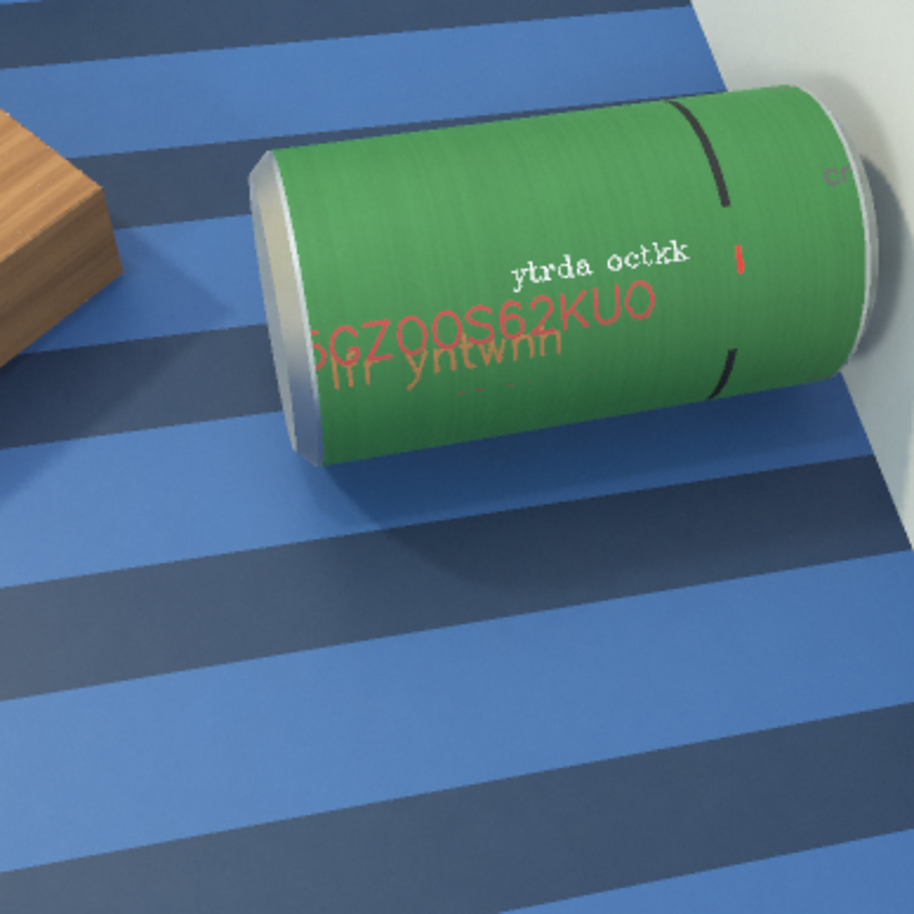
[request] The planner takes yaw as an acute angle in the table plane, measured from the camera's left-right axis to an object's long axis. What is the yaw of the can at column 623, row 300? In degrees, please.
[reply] approximately 13°
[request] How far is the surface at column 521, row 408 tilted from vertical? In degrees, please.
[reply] approximately 1°
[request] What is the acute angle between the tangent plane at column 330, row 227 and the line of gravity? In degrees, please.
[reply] approximately 81°
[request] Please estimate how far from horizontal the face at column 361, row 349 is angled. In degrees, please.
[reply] approximately 50°
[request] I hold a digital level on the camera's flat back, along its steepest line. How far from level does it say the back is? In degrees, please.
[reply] approximately 29°
